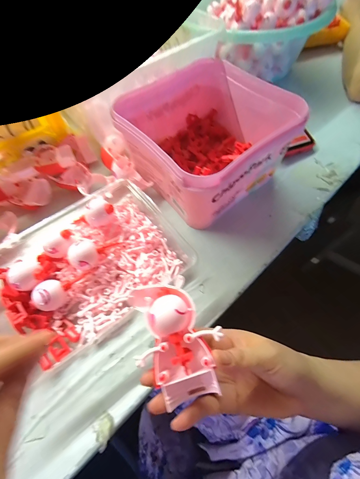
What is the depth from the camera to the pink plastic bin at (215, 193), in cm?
31.5
